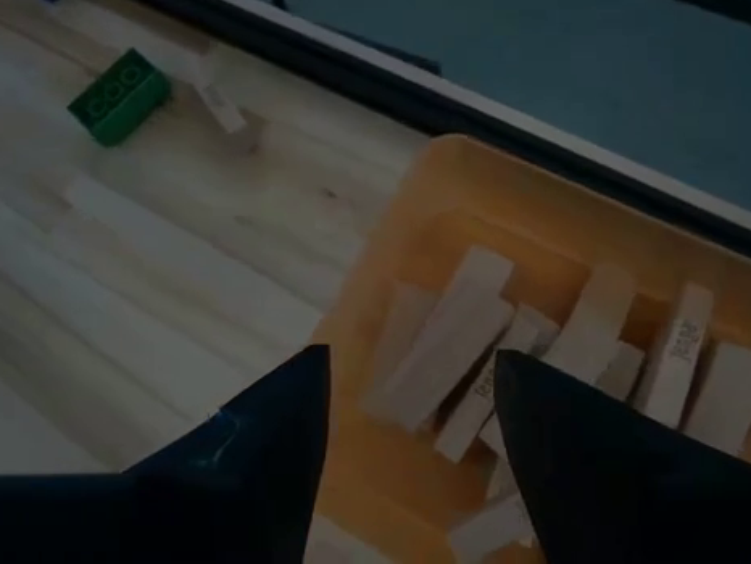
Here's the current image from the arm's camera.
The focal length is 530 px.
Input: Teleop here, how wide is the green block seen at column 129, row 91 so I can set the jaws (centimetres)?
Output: roughly 4.1 centimetres
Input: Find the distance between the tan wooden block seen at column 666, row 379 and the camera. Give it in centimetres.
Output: Maybe 23.7 centimetres.
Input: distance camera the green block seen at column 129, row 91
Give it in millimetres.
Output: Around 357 millimetres.
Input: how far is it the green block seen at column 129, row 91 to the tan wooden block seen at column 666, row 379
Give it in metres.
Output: Estimated: 0.367 metres.
